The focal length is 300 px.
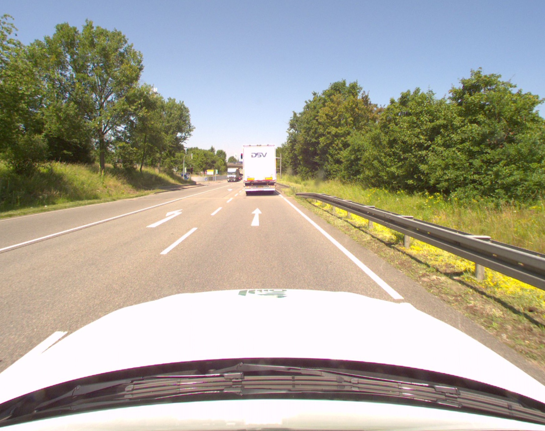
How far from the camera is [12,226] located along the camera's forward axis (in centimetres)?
936

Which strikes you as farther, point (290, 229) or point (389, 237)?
point (290, 229)

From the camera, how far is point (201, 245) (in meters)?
6.75

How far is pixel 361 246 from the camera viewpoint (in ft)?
21.5

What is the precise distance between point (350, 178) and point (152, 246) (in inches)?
740

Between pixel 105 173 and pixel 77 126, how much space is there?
5.42m

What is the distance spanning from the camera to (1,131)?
48.6 ft

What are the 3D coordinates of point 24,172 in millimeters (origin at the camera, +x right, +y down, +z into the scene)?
(-16237, -2783, 18599)

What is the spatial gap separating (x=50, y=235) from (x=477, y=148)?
42.2 ft

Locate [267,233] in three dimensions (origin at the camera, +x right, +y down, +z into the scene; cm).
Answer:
(-13, 44, 798)

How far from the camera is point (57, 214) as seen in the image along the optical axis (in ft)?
40.7

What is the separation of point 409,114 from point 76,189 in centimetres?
2293

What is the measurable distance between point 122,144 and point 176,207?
53.8 ft

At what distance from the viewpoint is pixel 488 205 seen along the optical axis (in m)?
8.42

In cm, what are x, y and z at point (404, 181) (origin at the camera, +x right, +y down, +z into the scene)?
(591, -156, 1355)

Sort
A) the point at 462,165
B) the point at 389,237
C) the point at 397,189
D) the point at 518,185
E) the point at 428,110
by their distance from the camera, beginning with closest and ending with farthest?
the point at 389,237
the point at 518,185
the point at 462,165
the point at 428,110
the point at 397,189

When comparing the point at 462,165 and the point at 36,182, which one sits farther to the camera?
the point at 36,182

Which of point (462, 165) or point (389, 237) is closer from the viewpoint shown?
point (389, 237)

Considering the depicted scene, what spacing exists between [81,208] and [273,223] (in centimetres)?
1087

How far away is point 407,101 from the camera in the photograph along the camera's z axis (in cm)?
1480

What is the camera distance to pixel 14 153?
17.1m

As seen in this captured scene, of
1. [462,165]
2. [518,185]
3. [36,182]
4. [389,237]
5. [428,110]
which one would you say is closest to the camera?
[389,237]

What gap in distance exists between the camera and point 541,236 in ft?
20.5
